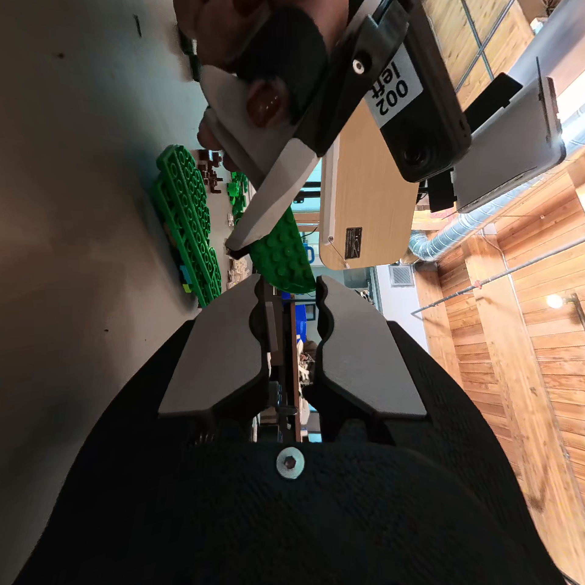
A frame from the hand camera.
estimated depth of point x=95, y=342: 0.087 meters
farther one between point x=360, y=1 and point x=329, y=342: point x=360, y=1
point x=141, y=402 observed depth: 0.065 meters
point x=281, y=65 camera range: 0.092 meters
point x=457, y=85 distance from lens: 3.617 meters
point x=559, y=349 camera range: 2.385 meters
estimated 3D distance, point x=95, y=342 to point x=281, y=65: 0.122 meters
